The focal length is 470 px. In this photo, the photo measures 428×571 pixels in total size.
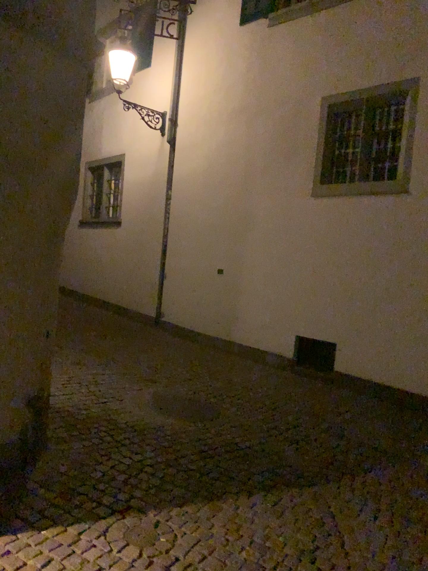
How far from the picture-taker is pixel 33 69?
296 centimetres

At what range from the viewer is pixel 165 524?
8.89 ft

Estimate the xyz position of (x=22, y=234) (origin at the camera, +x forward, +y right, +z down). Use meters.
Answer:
(3.04, -1.23, -0.29)

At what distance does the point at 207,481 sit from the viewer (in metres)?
3.27

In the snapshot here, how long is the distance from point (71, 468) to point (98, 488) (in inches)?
12.1

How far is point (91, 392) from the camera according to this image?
4660mm

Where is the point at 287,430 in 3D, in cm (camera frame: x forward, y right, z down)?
(442, 69, 141)

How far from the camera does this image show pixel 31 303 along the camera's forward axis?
3152 millimetres

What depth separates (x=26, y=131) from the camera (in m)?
2.97

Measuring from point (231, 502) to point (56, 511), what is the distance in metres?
1.08

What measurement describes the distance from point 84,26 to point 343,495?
12.3 ft

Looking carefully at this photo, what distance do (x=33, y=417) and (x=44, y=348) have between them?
472 mm

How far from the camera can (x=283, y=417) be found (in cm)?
477

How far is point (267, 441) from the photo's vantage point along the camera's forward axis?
4109mm

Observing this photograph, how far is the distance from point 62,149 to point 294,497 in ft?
9.30

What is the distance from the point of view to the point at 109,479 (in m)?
3.12

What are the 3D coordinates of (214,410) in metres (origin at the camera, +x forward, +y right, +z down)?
(4.77, 0.01, 1.32)
